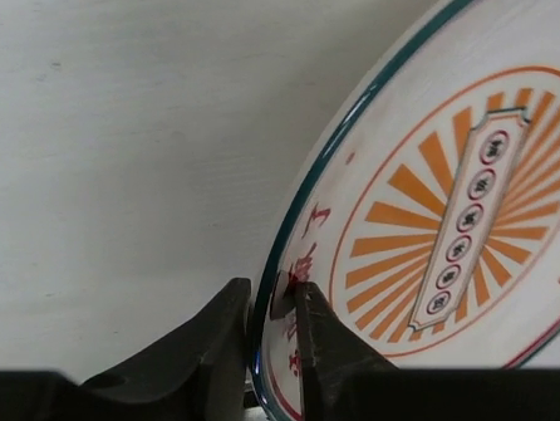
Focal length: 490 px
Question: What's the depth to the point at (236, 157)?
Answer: 18.2 centimeters

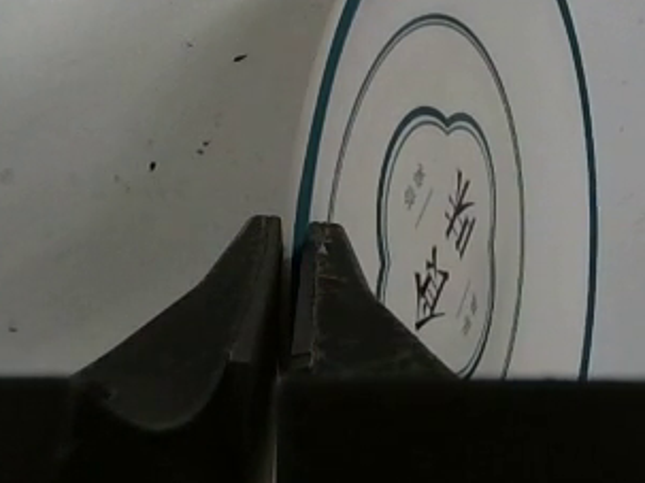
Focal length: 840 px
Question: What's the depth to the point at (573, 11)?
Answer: 30.0 centimeters

